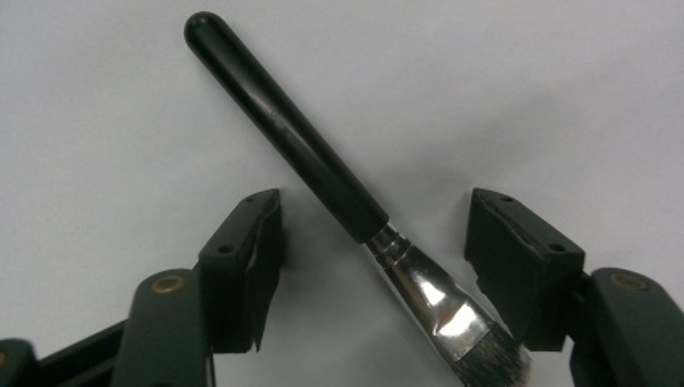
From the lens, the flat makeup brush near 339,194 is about 8 cm away.
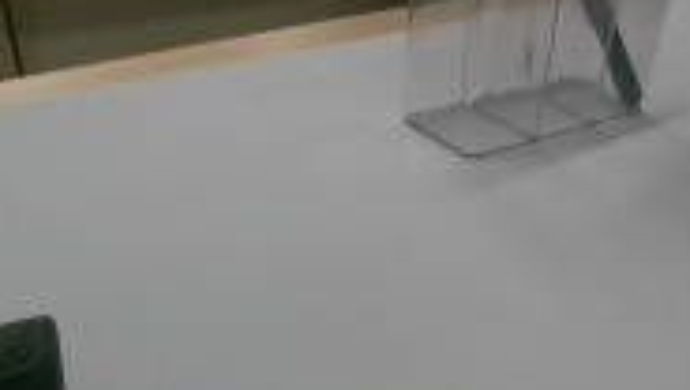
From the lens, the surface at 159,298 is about 29 cm away.
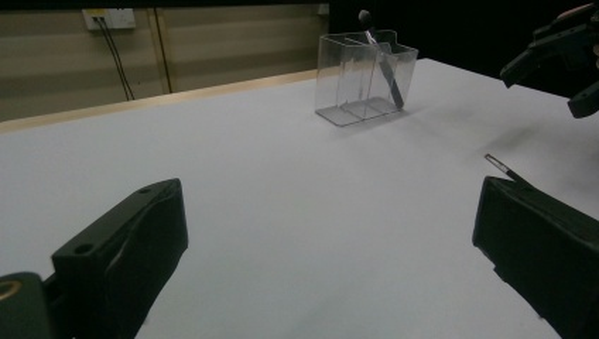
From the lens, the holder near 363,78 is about 37 cm away.
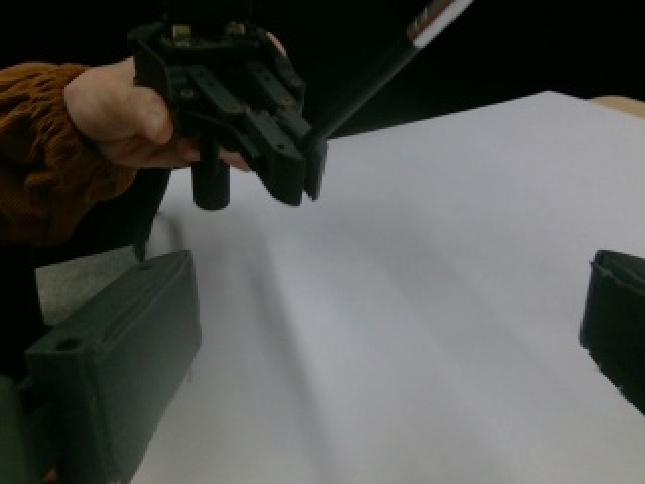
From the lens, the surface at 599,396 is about 19 cm away.
